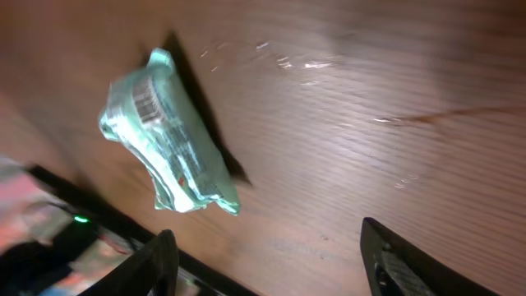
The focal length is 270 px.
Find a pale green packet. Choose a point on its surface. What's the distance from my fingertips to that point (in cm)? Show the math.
Where the fingertips would meet: at (260, 244), depth ≈ 9.5 cm
Pale green packet: at (150, 120), depth ≈ 15.9 cm
Ahead = object depth - fingertip depth = 15.9 - 9.5 = 6.4 cm
Right of the fingertips ≈ -6.6 cm
Down from the fingertips ≈ -5.1 cm
Distance = √(ahead² + right² + down²) = √(6.4² + (-6.6)² + (-5.1)²) = 10.5 cm
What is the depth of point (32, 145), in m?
0.476
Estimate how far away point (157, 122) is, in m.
0.160
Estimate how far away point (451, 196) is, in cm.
13.1
